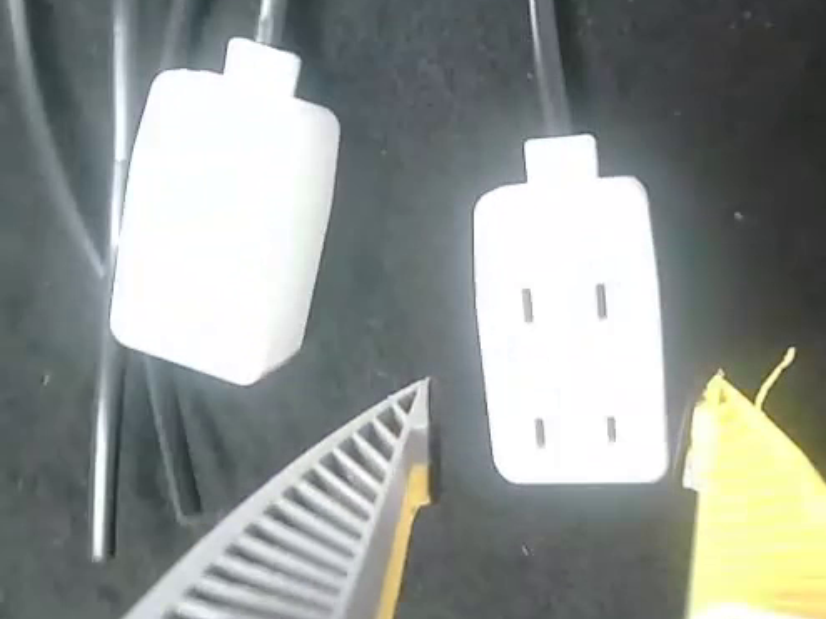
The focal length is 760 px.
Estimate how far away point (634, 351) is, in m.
0.11
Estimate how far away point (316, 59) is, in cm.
13.7
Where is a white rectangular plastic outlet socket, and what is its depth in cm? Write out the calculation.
Pixel: (569, 311)
Edge pixels: (476, 317), (659, 305)
Size in the image = sqrt((659 - 476)**2 + (317 - 305)**2) = 183 px
True size ~ 2.7 cm
Depth = focal length * true size / size in the image = 760 * 2.7 / 183 = 11.2 cm
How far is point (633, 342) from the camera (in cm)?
10.9
